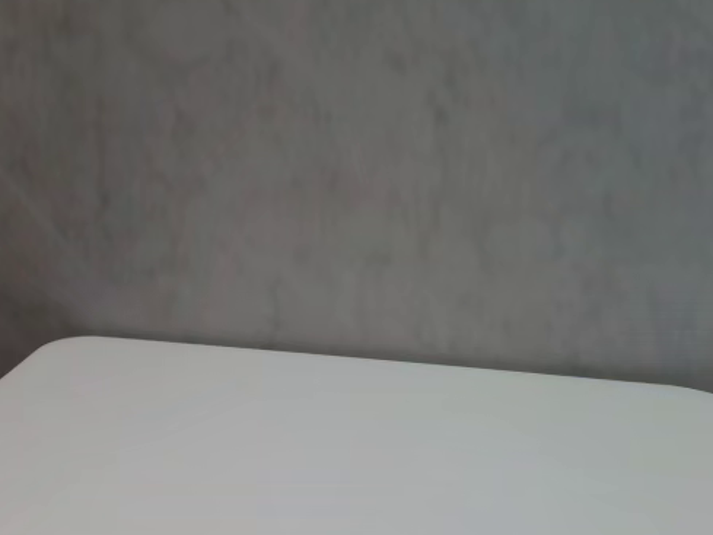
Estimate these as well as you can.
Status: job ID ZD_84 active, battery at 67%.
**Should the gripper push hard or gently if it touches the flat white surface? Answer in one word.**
Gently

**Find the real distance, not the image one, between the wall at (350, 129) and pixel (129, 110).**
The actual distance between the wall at (350, 129) and pixel (129, 110) is close to 13.3 cm.

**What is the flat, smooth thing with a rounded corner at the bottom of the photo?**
It looks like a white tabletop.

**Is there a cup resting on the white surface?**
No, there is no cup on it.

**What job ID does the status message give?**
The job ID is ZD_84.

